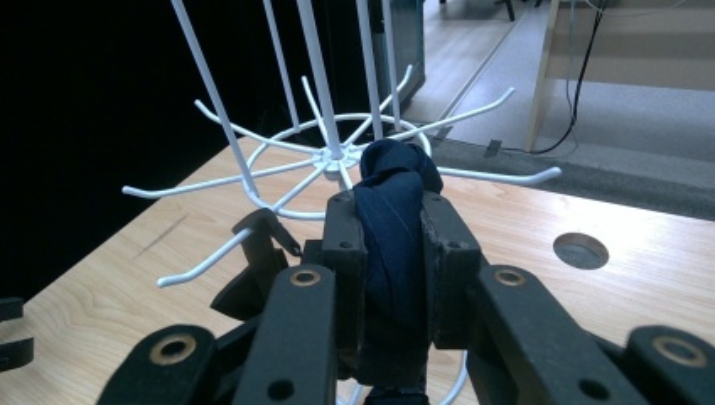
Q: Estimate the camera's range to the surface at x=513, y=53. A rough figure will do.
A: 233 cm
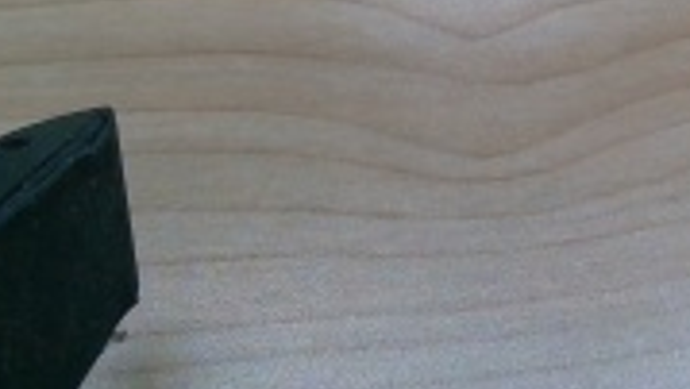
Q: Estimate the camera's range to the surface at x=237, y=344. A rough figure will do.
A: 12 cm
